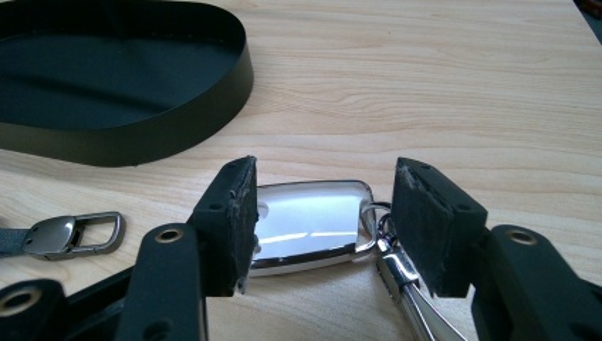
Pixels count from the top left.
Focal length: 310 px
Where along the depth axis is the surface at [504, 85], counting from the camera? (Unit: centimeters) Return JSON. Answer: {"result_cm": 20.8}
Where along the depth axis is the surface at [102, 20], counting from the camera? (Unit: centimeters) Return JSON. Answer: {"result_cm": 28.2}
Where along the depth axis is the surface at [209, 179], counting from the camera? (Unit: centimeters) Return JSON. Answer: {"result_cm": 17.2}
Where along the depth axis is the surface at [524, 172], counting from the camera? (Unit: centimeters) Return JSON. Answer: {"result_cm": 16.0}
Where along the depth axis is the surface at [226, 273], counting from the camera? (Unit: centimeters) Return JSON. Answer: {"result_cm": 7.6}
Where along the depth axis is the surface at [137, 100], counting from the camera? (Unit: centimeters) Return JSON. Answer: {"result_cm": 21.9}
